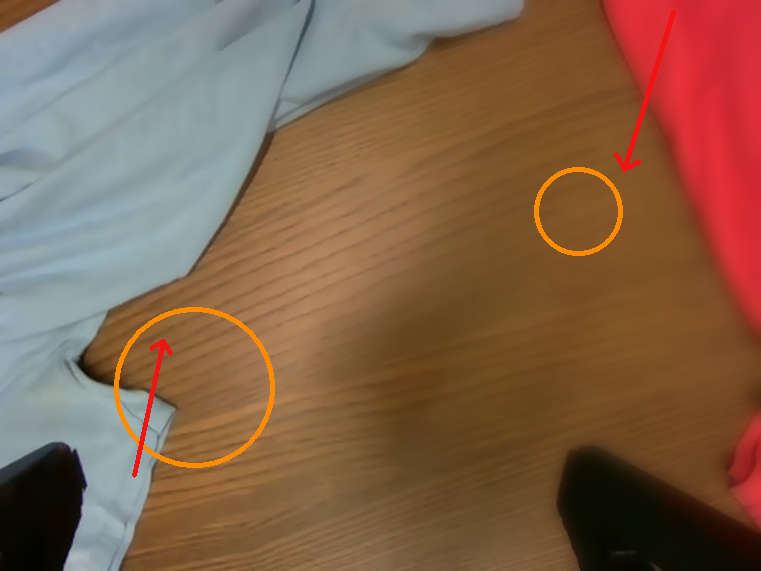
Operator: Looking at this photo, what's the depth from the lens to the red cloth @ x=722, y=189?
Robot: around 30.7 cm
